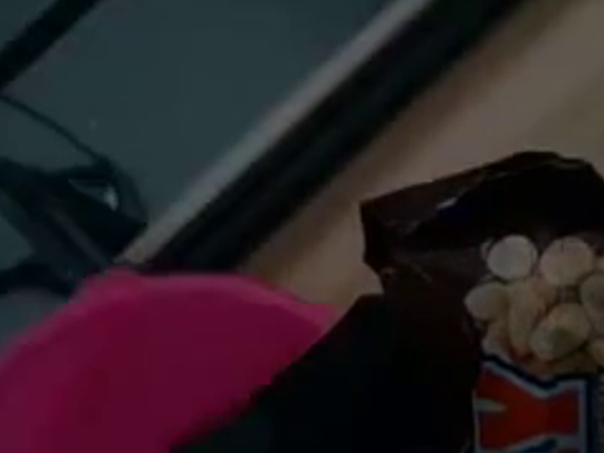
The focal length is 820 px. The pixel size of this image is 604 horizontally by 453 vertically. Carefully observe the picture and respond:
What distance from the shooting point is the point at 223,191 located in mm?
318

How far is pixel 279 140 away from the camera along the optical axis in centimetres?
31.5

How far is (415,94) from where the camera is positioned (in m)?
0.317

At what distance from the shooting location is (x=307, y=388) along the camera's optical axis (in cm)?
7.9

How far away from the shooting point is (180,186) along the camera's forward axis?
52.82 inches

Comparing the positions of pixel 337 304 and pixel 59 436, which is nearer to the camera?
pixel 59 436

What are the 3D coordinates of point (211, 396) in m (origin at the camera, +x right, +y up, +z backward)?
(-0.023, -0.045, -0.227)

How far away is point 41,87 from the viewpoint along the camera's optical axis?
4.917 ft

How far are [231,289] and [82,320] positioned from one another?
4.1 centimetres

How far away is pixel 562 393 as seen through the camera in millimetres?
78

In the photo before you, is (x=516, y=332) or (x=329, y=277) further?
(x=329, y=277)

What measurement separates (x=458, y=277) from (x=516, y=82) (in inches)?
9.42

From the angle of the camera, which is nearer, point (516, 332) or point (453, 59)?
point (516, 332)

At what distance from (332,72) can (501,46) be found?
0.067 m

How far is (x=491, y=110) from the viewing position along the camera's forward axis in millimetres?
306

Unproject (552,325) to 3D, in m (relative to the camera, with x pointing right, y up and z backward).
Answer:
(0.025, -0.010, -0.078)

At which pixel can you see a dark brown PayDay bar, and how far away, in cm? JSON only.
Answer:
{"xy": [539, 408], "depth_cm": 7.9}

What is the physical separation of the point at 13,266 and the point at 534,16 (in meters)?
1.236
